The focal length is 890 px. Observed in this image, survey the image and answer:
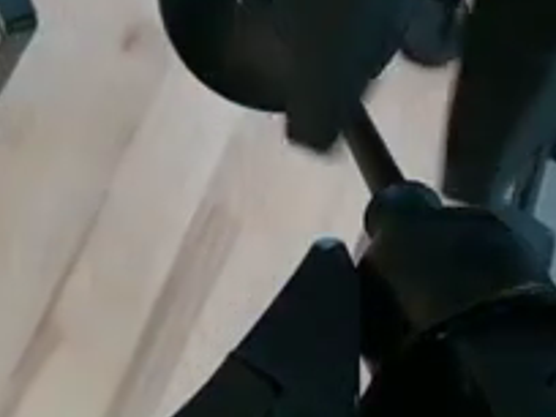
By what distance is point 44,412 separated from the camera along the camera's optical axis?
41.9 centimetres

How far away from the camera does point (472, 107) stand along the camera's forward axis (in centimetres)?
14.6

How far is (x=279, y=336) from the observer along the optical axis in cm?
8.1

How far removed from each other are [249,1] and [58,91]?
0.306m

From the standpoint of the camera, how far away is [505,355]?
0.076m

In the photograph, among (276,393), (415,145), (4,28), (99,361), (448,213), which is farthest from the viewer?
(415,145)

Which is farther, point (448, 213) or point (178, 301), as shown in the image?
point (178, 301)

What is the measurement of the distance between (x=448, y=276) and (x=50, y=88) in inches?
15.20

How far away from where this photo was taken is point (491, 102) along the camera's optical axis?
14.3 cm

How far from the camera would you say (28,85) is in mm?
442

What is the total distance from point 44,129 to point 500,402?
0.401 meters

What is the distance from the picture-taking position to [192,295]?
1.515ft

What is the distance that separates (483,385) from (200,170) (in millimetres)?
411

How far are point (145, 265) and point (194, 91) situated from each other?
100 millimetres

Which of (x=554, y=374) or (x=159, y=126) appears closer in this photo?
(x=554, y=374)

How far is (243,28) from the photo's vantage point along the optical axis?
0.542 feet

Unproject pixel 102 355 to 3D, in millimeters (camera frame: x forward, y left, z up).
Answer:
(435, 85, -70)

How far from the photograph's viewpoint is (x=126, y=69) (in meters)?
0.468

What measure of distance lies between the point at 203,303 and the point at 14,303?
0.095 m

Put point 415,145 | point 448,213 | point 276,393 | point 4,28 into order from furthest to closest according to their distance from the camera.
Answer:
1. point 415,145
2. point 4,28
3. point 448,213
4. point 276,393

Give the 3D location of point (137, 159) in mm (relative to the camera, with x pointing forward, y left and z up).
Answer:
(462, 73, 26)

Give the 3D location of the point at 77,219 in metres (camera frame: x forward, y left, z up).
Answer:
(0.442, 0.100, -0.005)

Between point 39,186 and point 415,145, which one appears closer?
point 39,186
